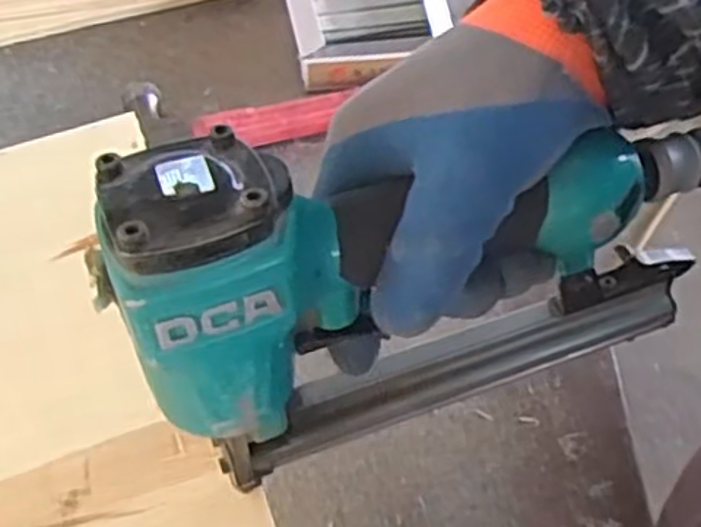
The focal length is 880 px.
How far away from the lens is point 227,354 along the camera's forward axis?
0.935ft

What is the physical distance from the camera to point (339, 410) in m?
0.361

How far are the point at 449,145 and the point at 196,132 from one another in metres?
0.410

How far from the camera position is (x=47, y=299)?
1.481 ft

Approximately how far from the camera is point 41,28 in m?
0.762

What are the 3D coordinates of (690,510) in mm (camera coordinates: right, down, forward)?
(313, 227, 796)

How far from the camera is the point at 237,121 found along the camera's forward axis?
658 mm

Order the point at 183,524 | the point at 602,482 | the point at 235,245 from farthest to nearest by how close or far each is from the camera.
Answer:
1. the point at 602,482
2. the point at 183,524
3. the point at 235,245

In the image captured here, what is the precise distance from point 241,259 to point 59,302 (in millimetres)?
219

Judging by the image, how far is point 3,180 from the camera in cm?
50.1

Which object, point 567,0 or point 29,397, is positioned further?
point 29,397

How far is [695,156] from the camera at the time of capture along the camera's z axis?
0.346 meters

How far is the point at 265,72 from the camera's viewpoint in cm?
71.0

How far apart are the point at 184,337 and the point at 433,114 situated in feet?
0.351

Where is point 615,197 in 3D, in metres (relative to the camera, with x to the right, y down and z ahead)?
(0.098, -0.024, 0.323)

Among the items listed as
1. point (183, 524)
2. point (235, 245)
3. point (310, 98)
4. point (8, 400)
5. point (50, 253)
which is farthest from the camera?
point (310, 98)

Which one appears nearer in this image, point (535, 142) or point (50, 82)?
point (535, 142)

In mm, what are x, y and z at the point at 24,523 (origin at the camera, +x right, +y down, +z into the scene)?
(-141, 112, 381)

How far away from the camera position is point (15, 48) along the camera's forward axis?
29.73 inches

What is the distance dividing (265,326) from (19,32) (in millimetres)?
584

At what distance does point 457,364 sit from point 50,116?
46.6cm

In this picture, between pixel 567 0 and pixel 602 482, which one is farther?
pixel 602 482

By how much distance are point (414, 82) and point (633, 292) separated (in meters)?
0.155
